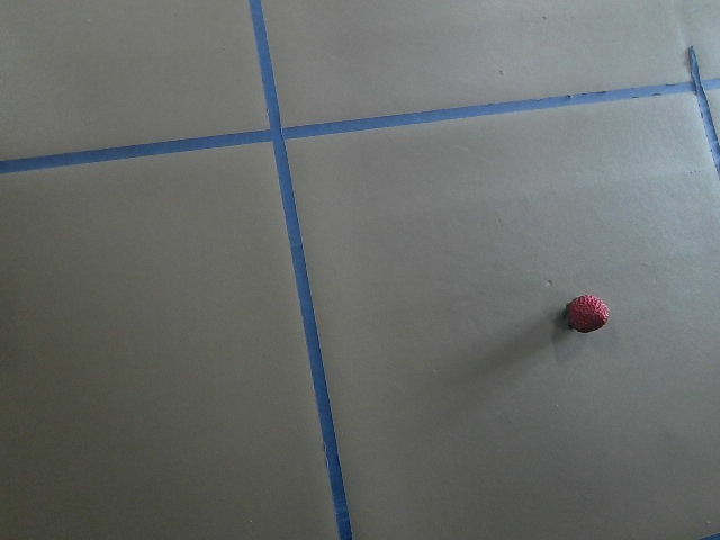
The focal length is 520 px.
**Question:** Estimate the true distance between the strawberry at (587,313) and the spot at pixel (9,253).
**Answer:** 44.5 cm

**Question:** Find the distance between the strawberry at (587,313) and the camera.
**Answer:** 41.6 cm

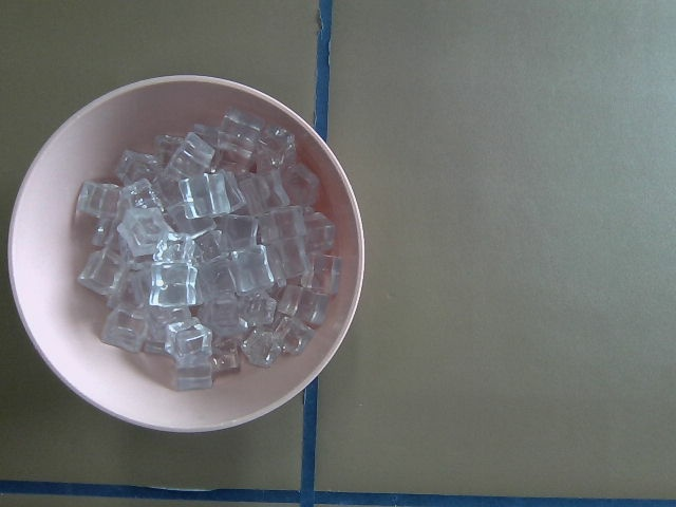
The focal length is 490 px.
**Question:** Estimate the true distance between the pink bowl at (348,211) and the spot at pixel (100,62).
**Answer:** 23.8 cm

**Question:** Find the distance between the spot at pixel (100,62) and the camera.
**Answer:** 37.1 cm

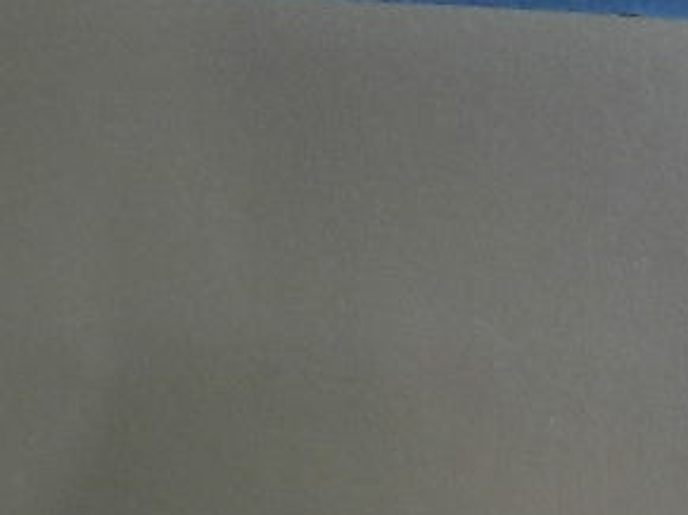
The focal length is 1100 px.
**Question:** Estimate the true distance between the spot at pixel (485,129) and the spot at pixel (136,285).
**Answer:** 8.4 cm

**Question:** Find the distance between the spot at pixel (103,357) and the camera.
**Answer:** 24.6 cm

